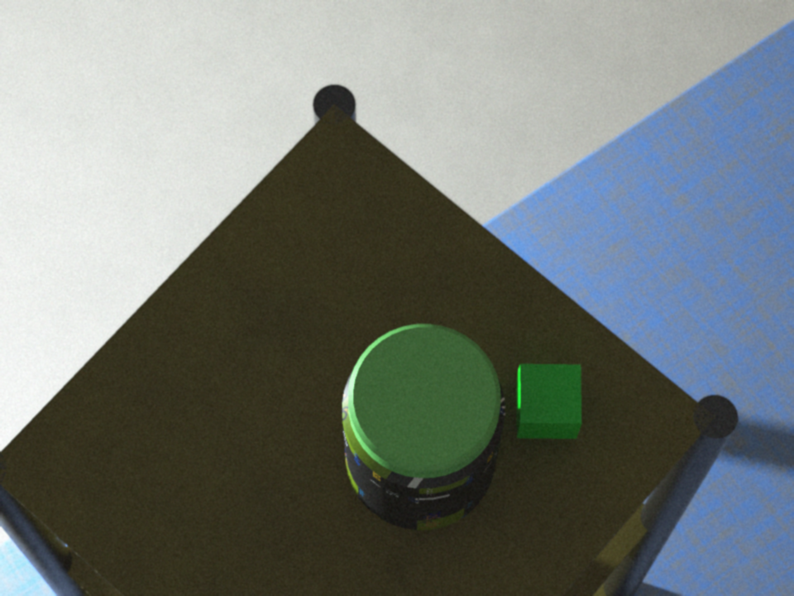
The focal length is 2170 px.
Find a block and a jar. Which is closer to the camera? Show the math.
Block: at (548, 401), depth ≈ 94.0 cm
Jar: at (423, 426), depth ≈ 85.4 cm
Comparison: 85.4 < 94.0
Answer: jar
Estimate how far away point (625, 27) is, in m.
2.188
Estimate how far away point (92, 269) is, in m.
2.106
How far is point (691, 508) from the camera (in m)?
1.389
